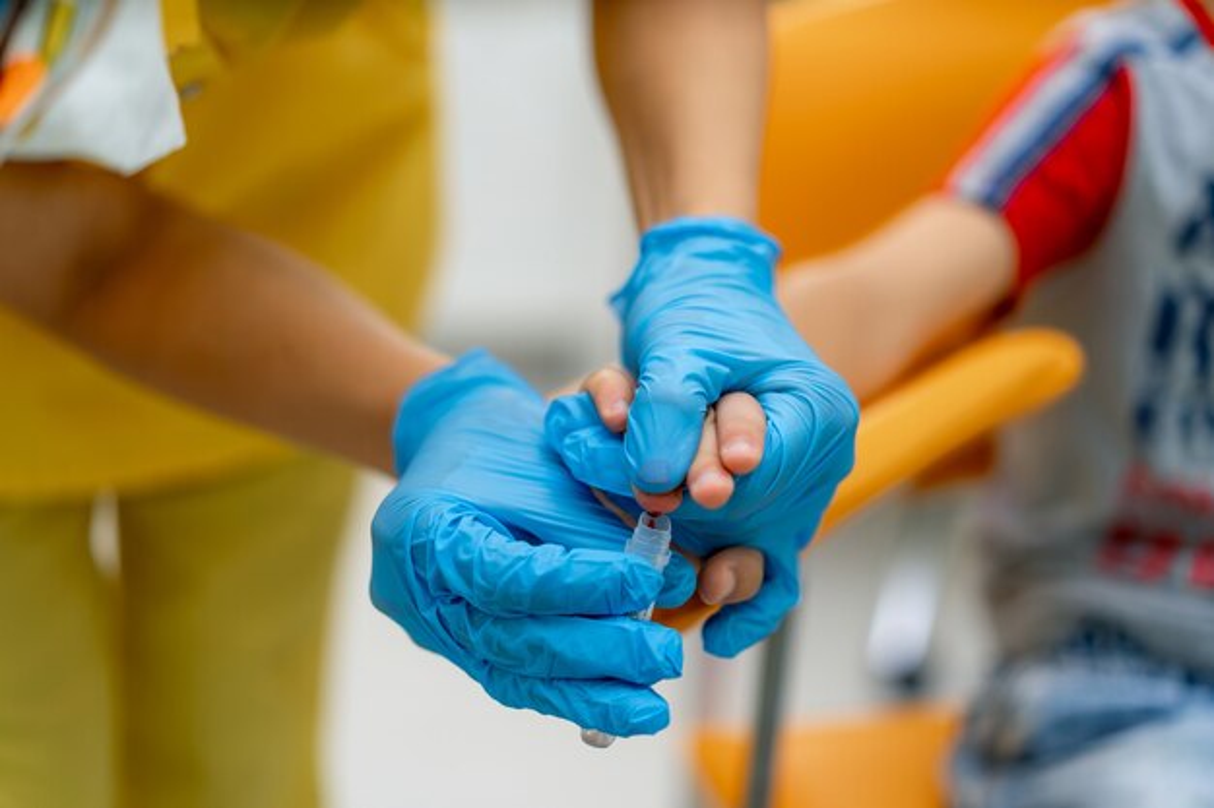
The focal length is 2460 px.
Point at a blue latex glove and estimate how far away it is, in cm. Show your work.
Position in the image: (691, 371)
Opposite edges: (679, 219), (765, 634)
Apparent size = √((765 − 679)² + (634 − 219)²) = 424 px
Real size ≈ 16.0 cm
Distance = focal length × real size / apparent size = 2460 × 16.0 / 424 = 92.8 cm
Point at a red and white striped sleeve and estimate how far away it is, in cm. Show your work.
Position in the image: (1054, 157)
Opposite edges: (1017, 287), (1096, 55)
Apparent size = √((1096 − 1017)² + (287 − 55)²) = 245 px
Real size ≈ 12.0 cm
Distance = focal length × real size / apparent size = 2460 × 12.0 / 245 = 120.5 cm
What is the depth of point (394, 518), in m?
0.896
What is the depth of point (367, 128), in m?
1.235
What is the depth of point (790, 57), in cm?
131.6
